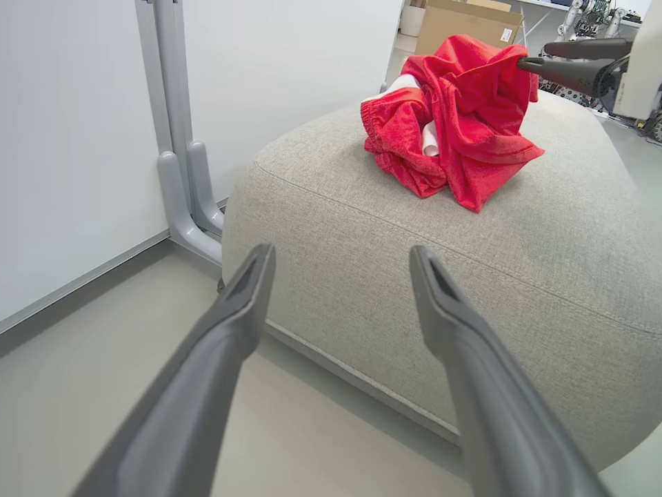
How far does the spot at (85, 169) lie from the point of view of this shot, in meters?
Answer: 0.505
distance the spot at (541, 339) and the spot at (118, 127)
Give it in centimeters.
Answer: 64.0
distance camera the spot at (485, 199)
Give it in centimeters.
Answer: 36.3
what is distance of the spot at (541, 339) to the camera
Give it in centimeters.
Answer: 31.0
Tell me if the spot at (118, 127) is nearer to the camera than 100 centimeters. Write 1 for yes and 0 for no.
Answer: 1
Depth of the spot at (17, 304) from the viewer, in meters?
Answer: 0.480
